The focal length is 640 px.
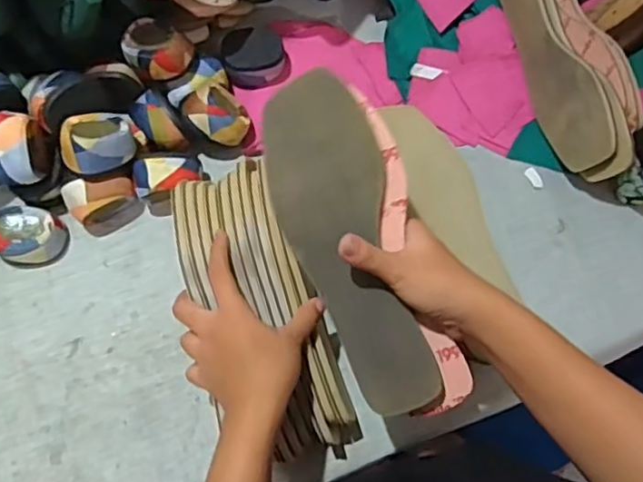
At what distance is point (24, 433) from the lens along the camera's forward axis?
558 millimetres

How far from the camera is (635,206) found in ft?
1.996

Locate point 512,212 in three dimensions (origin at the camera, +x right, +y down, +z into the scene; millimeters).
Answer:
(188, -28, 620)

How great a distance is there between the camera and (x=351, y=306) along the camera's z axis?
0.441 metres

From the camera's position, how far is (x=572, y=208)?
0.617m

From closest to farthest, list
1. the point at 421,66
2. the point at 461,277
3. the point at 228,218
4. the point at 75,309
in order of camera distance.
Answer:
the point at 461,277
the point at 228,218
the point at 75,309
the point at 421,66

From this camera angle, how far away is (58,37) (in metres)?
0.594

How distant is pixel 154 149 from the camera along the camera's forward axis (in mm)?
624

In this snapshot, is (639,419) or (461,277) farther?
(461,277)

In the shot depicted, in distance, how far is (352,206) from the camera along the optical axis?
17.26 inches

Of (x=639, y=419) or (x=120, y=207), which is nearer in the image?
(x=639, y=419)

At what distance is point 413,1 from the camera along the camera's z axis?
0.664m

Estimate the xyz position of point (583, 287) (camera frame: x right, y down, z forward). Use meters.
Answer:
(0.245, 0.043, 0.589)

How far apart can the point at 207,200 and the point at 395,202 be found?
176 millimetres

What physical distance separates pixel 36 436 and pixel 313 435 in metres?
0.243

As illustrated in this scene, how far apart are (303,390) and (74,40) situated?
376 millimetres

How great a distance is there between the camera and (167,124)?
60.6 cm

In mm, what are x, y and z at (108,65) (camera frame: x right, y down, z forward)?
(-203, -168, 623)

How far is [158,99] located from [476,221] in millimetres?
319

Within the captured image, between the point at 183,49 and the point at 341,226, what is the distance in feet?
0.884

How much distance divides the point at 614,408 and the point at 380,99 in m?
0.394

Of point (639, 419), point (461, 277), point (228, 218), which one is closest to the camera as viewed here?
point (639, 419)

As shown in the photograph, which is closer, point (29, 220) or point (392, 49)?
point (29, 220)
